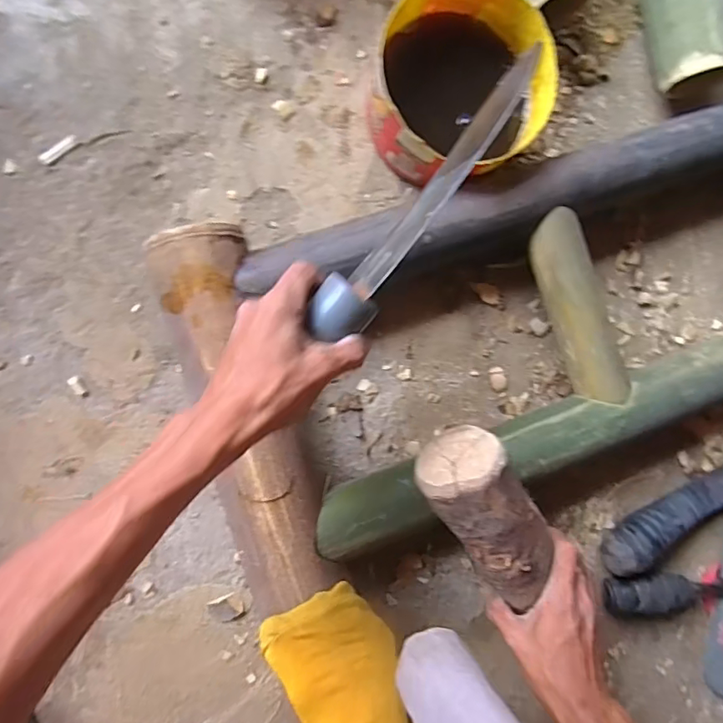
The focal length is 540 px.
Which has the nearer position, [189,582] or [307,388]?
[307,388]

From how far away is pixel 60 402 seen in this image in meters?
0.490

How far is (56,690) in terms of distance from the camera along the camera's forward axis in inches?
19.68

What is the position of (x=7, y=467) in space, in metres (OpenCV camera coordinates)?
(-0.302, 0.090, 0.486)

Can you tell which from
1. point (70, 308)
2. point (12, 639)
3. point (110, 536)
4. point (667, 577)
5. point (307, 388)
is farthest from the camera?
point (667, 577)

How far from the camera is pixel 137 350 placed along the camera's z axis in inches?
19.49

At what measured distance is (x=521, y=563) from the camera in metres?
0.415

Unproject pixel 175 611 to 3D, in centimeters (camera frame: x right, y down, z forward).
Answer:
(-16.6, 22.4, 51.0)

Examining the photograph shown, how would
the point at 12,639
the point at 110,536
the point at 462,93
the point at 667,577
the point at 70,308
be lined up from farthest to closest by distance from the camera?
the point at 667,577 > the point at 70,308 > the point at 462,93 > the point at 110,536 > the point at 12,639

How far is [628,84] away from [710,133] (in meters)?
0.113

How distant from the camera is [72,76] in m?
0.467

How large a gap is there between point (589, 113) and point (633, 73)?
7.0cm

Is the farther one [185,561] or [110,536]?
[185,561]

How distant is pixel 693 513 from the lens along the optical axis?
1.772 feet

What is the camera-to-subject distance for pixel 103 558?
0.835ft

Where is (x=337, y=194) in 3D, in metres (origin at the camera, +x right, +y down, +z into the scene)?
(-0.022, -0.160, 0.509)

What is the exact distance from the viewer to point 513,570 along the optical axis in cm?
41.7

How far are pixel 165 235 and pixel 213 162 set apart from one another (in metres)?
0.112

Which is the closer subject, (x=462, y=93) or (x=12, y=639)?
(x=12, y=639)

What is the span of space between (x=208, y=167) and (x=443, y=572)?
1.473ft

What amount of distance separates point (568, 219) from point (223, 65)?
0.343 m

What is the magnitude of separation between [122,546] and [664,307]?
0.545 meters

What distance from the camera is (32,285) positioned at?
48.2 centimetres
